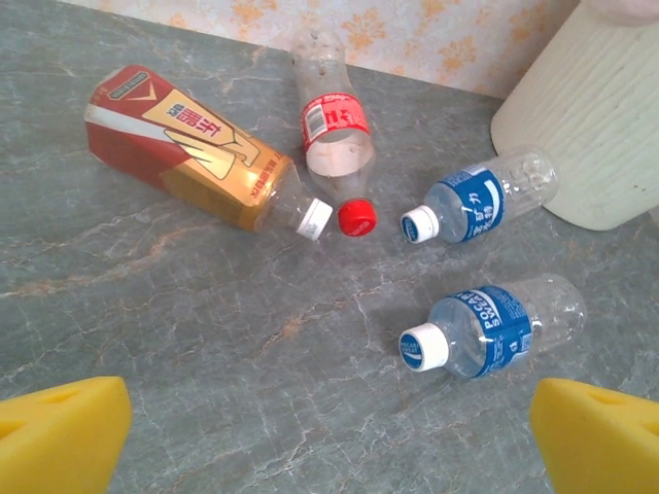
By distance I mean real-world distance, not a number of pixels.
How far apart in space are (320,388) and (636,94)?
375 millimetres

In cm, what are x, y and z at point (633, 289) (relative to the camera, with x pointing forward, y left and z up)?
(46.7, -36.0, -4.9)

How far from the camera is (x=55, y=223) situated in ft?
0.91

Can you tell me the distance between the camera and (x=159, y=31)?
0.42 metres

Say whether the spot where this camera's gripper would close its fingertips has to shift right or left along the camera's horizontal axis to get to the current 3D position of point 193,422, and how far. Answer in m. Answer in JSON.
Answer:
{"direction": "left", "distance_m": 0.080}

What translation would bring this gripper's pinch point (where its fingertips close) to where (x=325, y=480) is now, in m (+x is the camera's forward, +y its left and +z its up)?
(0.157, 0.000, -0.110)

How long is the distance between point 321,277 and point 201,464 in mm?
156

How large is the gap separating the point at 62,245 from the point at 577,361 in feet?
1.44

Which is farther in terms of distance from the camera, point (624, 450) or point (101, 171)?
point (101, 171)

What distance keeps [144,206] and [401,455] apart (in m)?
0.26

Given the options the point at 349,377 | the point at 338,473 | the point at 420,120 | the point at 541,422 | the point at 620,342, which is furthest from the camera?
the point at 420,120

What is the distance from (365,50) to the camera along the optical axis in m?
0.52

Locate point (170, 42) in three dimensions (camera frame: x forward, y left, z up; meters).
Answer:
(0.414, 0.159, 0.212)

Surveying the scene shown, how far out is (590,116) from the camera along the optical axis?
0.40 m

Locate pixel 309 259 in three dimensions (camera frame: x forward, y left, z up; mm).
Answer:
(333, 12, -10)

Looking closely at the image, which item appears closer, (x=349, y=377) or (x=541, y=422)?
(x=541, y=422)

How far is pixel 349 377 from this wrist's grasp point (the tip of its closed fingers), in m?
0.21

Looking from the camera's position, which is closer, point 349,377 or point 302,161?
point 349,377

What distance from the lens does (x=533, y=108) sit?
45.6 centimetres

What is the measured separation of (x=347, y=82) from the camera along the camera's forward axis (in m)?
0.39

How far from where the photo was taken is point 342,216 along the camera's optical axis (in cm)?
32.4

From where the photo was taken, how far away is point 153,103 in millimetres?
276

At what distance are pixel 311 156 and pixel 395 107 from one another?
19.7 cm

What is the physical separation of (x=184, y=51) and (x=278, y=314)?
298mm

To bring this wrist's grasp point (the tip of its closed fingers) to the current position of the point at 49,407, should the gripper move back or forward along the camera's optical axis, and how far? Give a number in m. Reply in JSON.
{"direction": "back", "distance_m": 0.019}

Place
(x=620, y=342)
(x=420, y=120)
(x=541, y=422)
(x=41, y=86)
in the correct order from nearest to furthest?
1. (x=541, y=422)
2. (x=41, y=86)
3. (x=620, y=342)
4. (x=420, y=120)

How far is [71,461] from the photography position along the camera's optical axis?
74 millimetres
